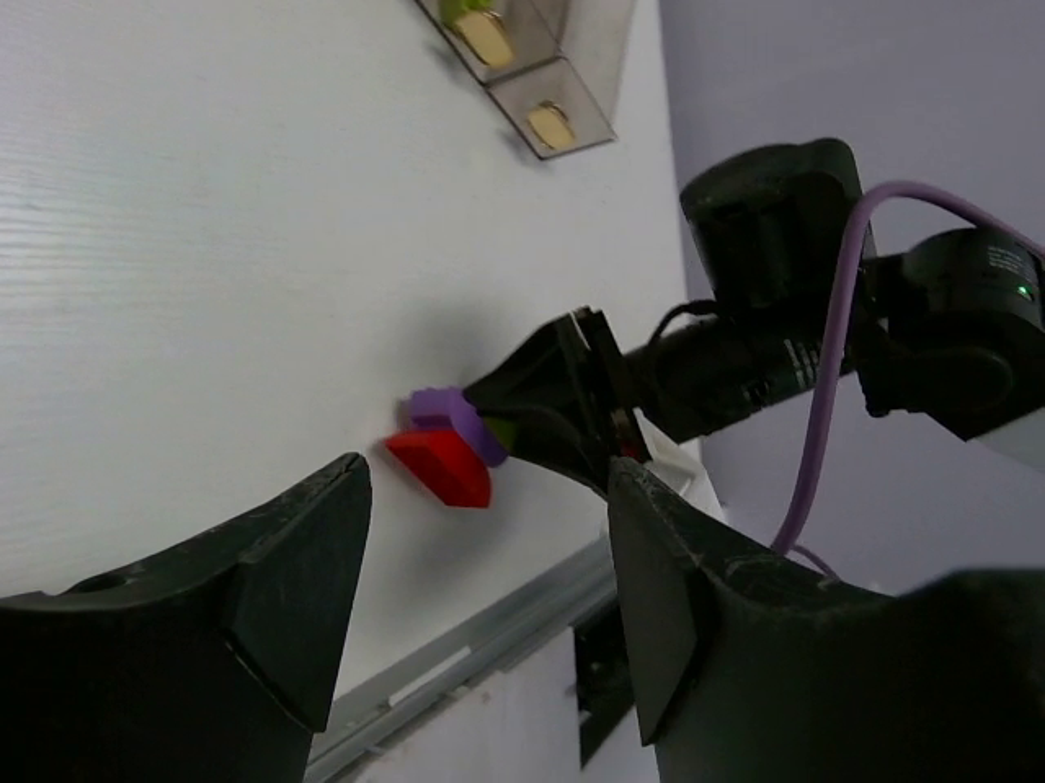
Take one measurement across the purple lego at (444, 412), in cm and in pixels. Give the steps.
True size: about 5.6 cm
Endpoints: (411, 395), (496, 440)
Size in the image = sqrt((496 - 411)^2 + (440 - 395)^2) = 96 px
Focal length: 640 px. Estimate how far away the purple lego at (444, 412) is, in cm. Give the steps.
Depth = focal length * true size / size in the image = 640 * 5.6 / 96 = 37.3 cm
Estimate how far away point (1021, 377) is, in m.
0.254
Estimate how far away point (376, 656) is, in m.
0.353
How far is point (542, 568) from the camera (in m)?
0.486
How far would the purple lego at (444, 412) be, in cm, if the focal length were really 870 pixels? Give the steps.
Depth = focal length * true size / size in the image = 870 * 5.6 / 96 = 50.8 cm
